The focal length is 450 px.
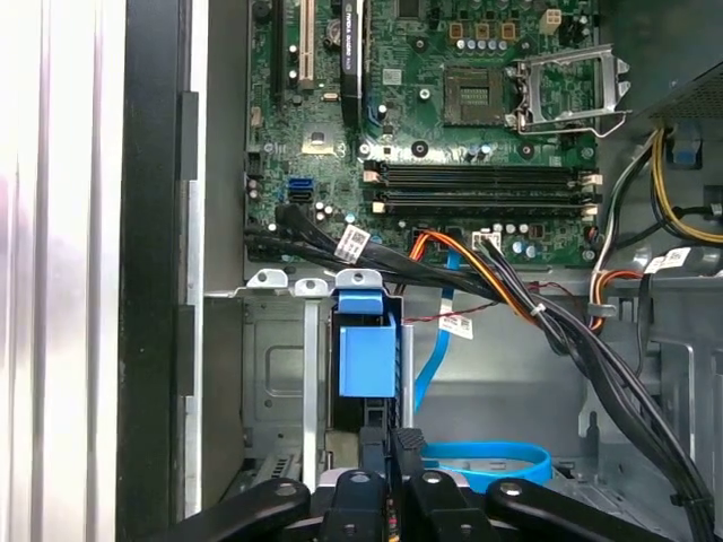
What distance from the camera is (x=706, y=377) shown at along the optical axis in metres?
0.214

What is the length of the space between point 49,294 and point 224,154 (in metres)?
0.192

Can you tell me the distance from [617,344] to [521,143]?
147mm

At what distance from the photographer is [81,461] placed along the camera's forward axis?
32.3cm

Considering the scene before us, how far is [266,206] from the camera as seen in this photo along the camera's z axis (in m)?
0.309

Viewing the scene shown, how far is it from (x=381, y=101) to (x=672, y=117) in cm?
18.9

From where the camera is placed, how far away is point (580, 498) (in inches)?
10.83

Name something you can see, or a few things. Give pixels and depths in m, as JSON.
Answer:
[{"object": "disk", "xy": [367, 359], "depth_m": 0.166}]

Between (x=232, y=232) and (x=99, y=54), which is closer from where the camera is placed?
(x=232, y=232)

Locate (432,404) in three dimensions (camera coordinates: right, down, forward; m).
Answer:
(0.053, 0.093, 0.324)

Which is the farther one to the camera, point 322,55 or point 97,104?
point 97,104

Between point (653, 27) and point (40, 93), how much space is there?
1.381 ft

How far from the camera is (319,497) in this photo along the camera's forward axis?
0.111m

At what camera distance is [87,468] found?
324 mm

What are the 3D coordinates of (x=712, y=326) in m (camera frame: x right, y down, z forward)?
(0.168, 0.024, 0.210)

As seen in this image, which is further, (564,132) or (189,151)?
(564,132)

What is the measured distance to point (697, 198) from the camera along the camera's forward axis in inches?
12.72

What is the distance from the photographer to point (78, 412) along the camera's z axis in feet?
1.065
